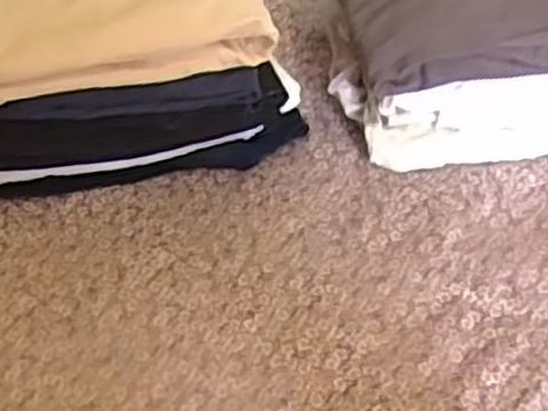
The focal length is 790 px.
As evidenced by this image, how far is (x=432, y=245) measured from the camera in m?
0.665

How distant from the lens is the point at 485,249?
2.198ft

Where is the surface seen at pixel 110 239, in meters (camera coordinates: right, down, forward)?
(-0.132, 0.028, 0.628)

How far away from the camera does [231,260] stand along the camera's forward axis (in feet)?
2.059

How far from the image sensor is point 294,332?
1.947ft

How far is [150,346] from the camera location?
0.564 meters

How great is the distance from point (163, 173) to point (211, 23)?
153 mm

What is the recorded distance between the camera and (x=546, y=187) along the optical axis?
2.408 feet

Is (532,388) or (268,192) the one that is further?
(268,192)

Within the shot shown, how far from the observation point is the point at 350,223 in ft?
2.216

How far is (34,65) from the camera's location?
563mm

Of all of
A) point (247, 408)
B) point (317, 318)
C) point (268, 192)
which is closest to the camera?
point (247, 408)

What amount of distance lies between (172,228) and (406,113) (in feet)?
0.753

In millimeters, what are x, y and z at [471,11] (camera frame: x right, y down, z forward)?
(154, -153, 693)

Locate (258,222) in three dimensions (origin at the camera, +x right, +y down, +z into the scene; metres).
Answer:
(-0.015, 0.015, 0.660)

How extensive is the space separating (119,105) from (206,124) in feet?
0.265

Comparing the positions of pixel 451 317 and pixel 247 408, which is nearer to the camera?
pixel 247 408

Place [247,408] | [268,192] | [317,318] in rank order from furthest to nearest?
[268,192] → [317,318] → [247,408]

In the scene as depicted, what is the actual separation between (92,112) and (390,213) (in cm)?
26.1

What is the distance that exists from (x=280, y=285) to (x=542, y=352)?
0.199 metres

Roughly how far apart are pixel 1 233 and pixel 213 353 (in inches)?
7.90

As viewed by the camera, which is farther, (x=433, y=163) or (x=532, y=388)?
(x=433, y=163)

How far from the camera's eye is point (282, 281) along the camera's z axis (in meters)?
0.621
